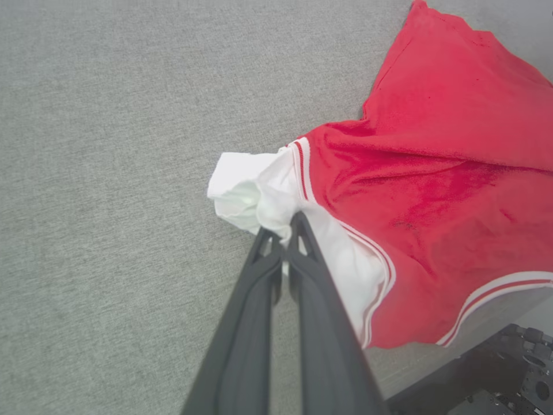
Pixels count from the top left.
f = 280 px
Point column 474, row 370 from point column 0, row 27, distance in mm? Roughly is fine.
707 mm
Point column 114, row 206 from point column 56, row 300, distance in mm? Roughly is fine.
64 mm
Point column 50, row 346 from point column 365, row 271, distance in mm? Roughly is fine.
185 mm
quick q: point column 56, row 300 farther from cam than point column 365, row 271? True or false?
True
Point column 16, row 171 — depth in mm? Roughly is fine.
196 mm
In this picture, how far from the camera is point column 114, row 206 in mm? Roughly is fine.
194 mm
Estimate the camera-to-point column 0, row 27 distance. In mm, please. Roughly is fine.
250 mm
